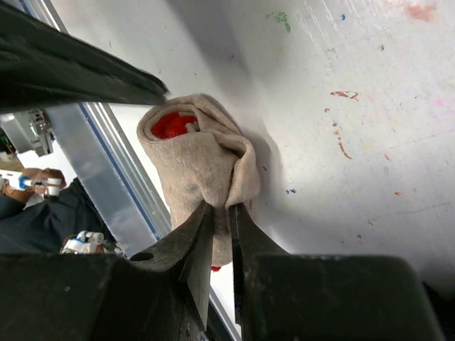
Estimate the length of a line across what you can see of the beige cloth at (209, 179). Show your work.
Physical size: about 7.2 cm
Endpoints: (178, 97), (229, 230)
Apparent size = sqrt((229 - 178)^2 + (230 - 97)^2) = 142 px
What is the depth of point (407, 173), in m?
0.082
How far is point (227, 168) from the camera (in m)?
0.122
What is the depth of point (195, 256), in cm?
8.1
